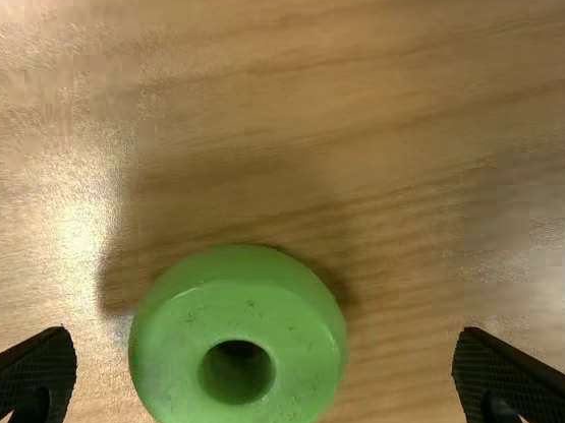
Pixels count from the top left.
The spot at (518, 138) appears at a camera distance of 3.9 inches.
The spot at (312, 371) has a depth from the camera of 3.6 inches.
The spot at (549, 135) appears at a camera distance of 4.0 inches.
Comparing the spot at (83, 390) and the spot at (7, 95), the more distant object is the spot at (83, 390).
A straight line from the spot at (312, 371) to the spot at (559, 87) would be 3.5 inches long.
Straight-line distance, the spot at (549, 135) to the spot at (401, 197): 1.5 inches.
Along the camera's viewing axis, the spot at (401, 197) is 4.0 inches out.
